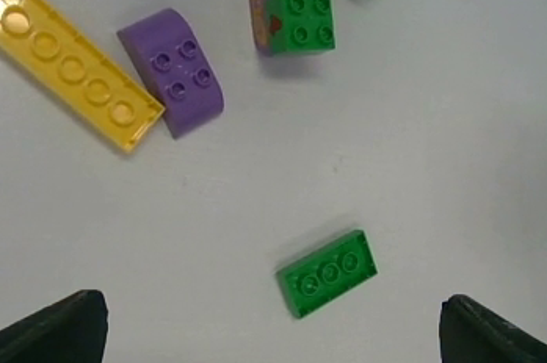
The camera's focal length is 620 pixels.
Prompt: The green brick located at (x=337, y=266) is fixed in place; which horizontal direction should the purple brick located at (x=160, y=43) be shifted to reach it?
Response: right

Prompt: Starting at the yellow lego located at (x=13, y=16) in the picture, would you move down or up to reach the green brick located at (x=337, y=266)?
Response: down

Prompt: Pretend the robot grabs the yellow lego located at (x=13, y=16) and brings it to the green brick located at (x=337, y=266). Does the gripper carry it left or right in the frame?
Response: right

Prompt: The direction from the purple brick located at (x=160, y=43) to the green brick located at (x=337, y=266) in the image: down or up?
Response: down

